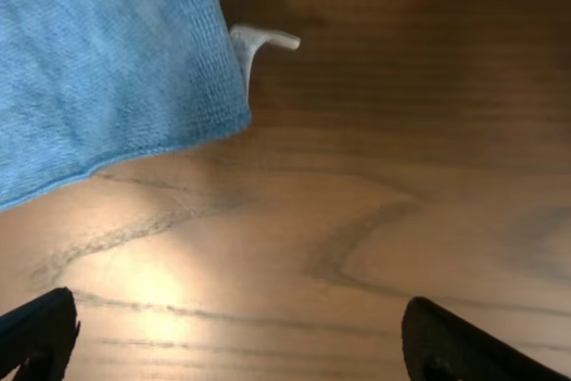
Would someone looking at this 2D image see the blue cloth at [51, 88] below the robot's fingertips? No.
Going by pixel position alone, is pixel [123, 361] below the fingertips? Yes.
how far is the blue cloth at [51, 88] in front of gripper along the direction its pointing 8.6 centimeters from the fingertips.
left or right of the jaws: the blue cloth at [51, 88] For the blue cloth at [51, 88], it's left.
